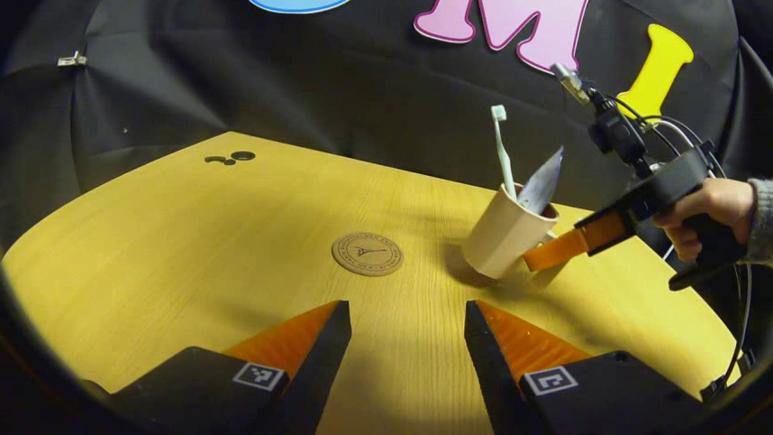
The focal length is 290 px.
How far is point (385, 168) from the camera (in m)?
0.681
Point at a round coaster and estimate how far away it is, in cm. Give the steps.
Pixel: (367, 254)
Endpoints: (331, 254), (403, 254)
Size in the image = 403 - 331 = 72 px
Physical size ≈ 9.3 cm
Depth = focal length · physical size / size in the image = 290 · 9.3 / 72 = 37.5 cm
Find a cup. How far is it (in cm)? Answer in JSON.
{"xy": [506, 231], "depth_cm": 29.8}
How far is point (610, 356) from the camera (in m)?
0.068
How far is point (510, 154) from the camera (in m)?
0.645
